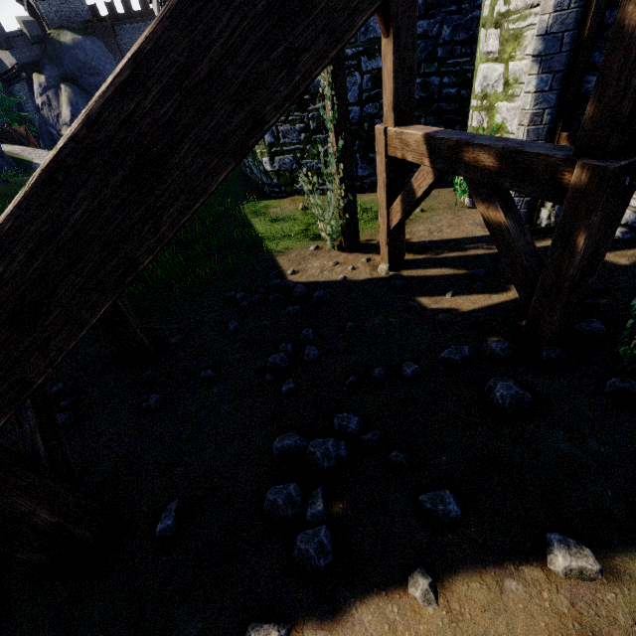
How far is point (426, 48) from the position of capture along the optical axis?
8.91 meters

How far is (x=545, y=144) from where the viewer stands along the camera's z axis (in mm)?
2996

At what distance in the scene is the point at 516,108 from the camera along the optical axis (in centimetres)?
627

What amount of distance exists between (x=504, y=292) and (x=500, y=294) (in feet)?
0.26

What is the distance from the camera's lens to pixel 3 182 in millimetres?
12891

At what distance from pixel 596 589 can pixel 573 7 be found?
693 cm

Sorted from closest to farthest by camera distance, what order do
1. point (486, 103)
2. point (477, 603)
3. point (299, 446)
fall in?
point (477, 603), point (299, 446), point (486, 103)

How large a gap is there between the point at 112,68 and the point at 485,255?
49974mm

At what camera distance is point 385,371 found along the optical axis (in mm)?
3820

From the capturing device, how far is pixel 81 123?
1.19 meters

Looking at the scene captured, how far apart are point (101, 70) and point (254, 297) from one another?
47.3 meters

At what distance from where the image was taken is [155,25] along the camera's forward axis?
44.3 inches

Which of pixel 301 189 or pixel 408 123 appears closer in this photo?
pixel 408 123

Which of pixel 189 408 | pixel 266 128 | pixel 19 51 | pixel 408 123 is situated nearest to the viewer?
pixel 266 128

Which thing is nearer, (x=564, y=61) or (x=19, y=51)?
(x=564, y=61)

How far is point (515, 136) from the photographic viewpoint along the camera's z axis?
586 centimetres

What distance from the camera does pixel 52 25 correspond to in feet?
116

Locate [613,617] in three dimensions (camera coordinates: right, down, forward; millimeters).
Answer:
(1408, 1427, 1515)

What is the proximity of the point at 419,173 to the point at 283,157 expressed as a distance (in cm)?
722

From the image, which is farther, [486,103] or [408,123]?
[486,103]

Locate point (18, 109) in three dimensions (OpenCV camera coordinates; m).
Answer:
(-40.93, -28.44, 43.44)

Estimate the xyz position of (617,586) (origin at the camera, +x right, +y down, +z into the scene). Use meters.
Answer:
(1.52, 1.36, 1.61)

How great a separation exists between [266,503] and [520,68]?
815 cm
